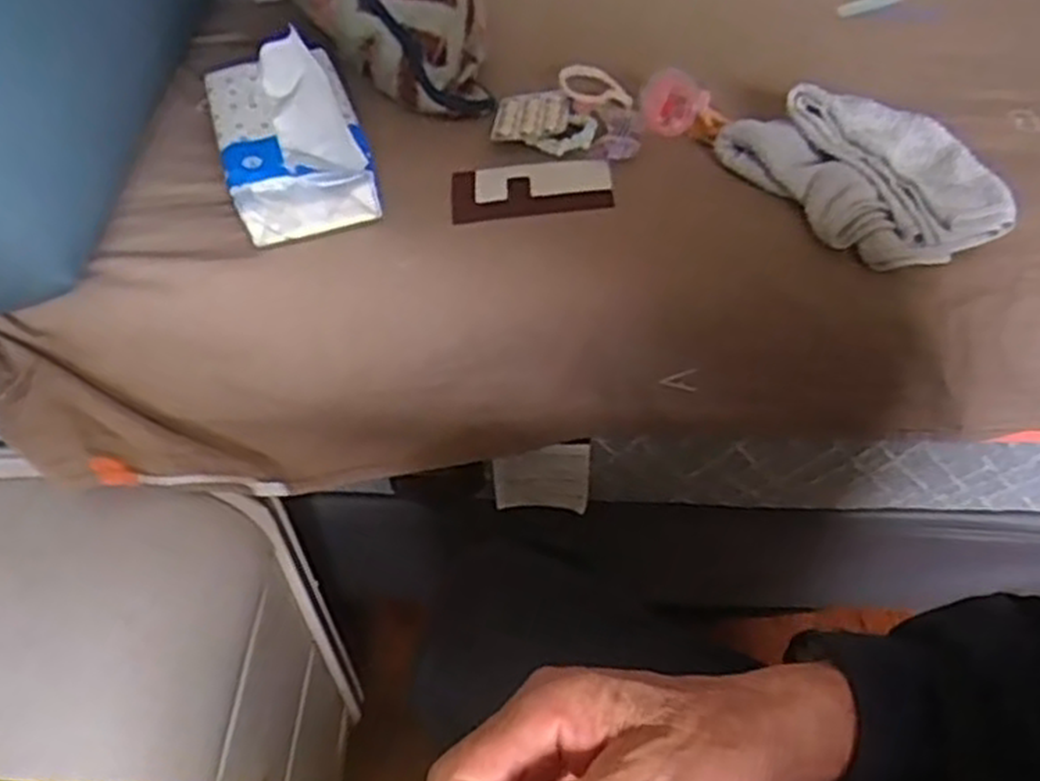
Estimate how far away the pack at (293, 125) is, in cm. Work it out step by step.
Edges: (266, 41), (317, 236)
Actual size ≈ 14.0 cm
Size in pixels = √((317 − 266)² + (236 − 41)²) = 202 px
Focal length ≈ 870 px
Depth = focal length × actual size / size in pixels = 870 × 14.0 / 202 = 60.3 cm
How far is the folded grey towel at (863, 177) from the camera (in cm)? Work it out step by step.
Edges: (789, 90), (986, 243)
Actual size ≈ 17.9 cm
Size in pixels = √((986 − 789)² + (243 − 90)²) = 249 px
Depth = focal length × actual size / size in pixels = 870 × 17.9 / 249 = 62.5 cm
